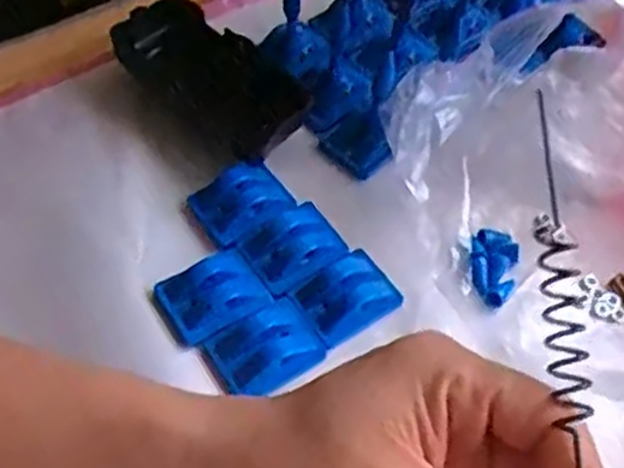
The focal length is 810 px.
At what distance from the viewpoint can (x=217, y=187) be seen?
38.9 centimetres

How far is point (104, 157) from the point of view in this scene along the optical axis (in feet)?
1.311

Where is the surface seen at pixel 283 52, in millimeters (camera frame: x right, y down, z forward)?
(-15, -97, 434)

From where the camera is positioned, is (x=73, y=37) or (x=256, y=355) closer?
(x=256, y=355)

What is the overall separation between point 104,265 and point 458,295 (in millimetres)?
164

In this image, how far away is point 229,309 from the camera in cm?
35.3

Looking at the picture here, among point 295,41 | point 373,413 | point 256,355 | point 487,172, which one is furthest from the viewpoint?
point 295,41

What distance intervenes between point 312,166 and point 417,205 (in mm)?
62

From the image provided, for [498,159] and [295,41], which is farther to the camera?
[295,41]

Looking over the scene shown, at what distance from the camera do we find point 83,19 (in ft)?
1.473

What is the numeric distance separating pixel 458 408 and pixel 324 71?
23.8 centimetres

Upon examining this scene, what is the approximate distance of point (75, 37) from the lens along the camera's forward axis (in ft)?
1.460

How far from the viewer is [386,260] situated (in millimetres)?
396

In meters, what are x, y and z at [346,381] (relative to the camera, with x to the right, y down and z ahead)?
(0.011, 0.045, 0.248)

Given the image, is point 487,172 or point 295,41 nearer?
point 487,172

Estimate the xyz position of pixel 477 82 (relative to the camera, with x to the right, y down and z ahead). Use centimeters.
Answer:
(7.9, -7.2, 38.5)

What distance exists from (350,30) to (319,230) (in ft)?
0.414

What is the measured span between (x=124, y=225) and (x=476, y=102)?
0.176 m

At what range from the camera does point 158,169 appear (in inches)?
15.85

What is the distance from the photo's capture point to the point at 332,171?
41.6cm

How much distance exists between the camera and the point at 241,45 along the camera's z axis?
436mm

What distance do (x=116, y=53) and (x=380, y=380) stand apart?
27.2cm

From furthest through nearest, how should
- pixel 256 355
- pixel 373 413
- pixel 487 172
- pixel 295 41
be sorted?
pixel 295 41
pixel 487 172
pixel 256 355
pixel 373 413
